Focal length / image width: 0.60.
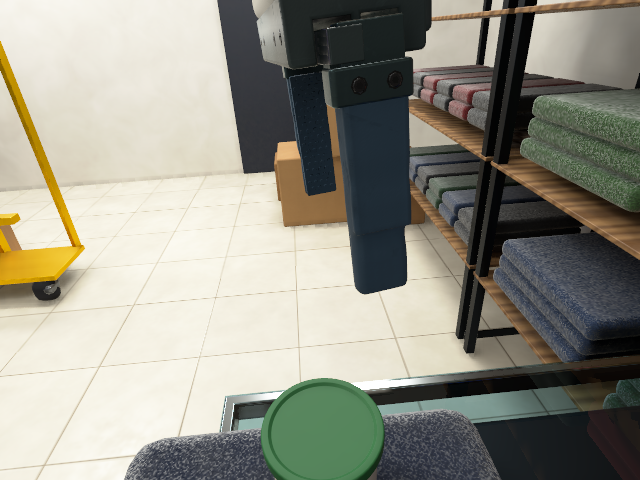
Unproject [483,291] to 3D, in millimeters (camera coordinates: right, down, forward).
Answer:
(647, 204, 1535)

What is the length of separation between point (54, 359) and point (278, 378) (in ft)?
3.519

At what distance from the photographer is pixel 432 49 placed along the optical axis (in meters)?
3.671

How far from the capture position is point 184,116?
3.780m

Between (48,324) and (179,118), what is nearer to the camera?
(48,324)

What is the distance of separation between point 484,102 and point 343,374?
1.189 meters

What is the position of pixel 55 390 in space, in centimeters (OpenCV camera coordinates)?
(-111.7, 63.5, 163.8)

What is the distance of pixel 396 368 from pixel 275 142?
285.8 centimetres

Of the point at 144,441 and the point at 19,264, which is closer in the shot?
the point at 144,441

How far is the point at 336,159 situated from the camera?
8.769 feet

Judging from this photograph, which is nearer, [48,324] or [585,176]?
[585,176]

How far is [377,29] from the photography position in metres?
0.110

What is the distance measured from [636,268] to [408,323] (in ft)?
3.153

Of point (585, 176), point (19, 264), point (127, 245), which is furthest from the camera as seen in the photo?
point (127, 245)

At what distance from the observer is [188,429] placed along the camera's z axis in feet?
4.721

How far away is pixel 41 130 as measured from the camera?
3.739 meters

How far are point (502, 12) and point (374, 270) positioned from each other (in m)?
1.358

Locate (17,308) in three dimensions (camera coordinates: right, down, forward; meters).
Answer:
(-1.694, 0.384, 2.172)

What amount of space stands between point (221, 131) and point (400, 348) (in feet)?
9.748

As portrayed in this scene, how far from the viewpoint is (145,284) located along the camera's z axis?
231.5 centimetres

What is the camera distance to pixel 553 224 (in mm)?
1573

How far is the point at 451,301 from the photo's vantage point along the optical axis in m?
2.014

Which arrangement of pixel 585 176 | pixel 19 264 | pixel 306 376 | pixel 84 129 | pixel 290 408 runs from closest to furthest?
pixel 290 408, pixel 585 176, pixel 306 376, pixel 19 264, pixel 84 129
